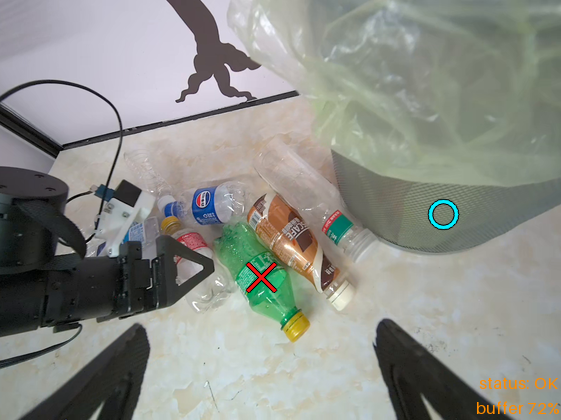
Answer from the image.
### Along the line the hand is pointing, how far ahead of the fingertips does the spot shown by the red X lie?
15.2 cm.

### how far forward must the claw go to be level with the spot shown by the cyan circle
10.2 cm.

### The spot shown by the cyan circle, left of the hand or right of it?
Right.

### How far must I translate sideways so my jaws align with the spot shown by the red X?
Right 0.4 cm.

